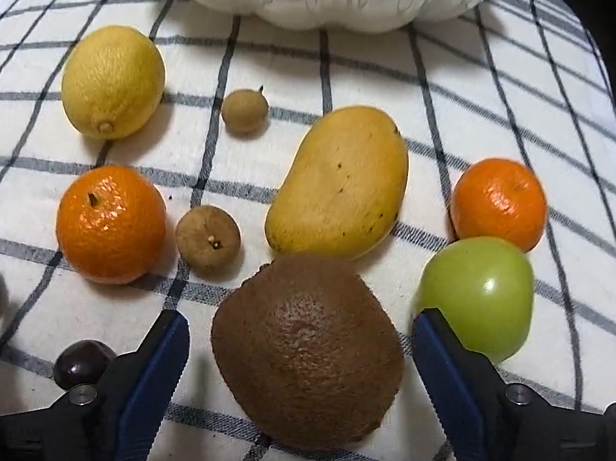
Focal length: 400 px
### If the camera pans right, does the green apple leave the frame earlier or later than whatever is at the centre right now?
Later.

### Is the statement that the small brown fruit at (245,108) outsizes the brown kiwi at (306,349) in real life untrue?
Yes.

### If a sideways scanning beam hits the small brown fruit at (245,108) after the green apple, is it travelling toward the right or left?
Left.

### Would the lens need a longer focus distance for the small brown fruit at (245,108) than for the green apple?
Yes.

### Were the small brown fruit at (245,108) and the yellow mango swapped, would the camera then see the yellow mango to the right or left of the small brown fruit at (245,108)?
Left.

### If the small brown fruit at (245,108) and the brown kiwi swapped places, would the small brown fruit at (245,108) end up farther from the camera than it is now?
No.

